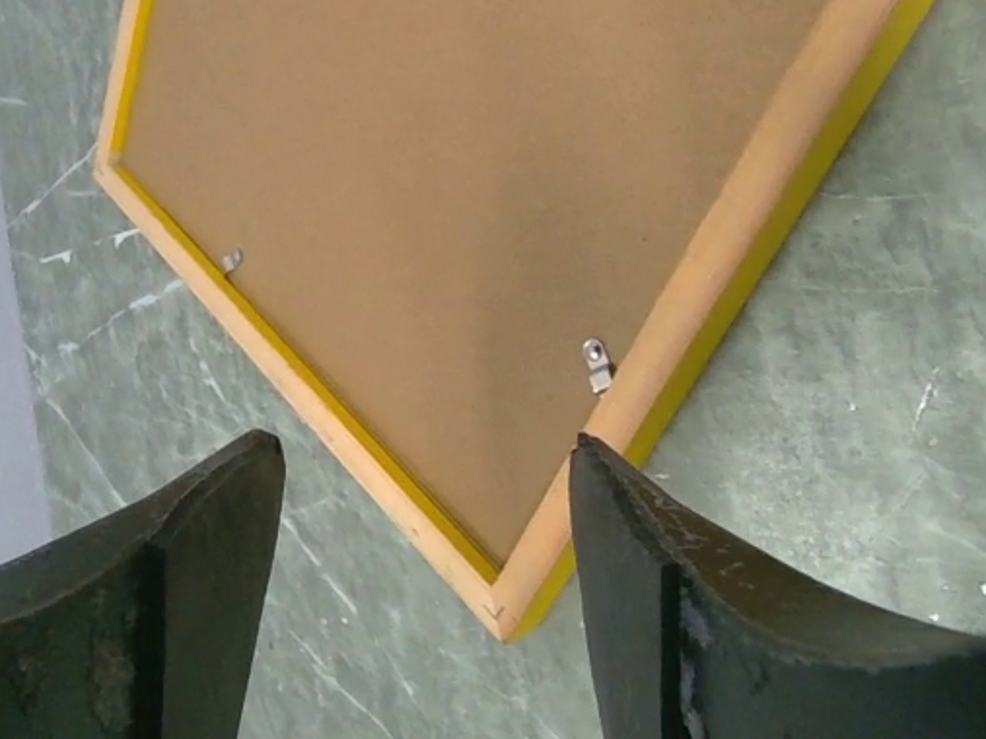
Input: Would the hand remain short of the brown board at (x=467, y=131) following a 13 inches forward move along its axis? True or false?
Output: False.
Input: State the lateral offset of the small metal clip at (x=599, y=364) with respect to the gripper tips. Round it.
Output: Right 2 inches.
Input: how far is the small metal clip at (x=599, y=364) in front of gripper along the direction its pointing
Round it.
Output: Roughly 3 inches.
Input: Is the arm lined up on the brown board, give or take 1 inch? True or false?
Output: False.
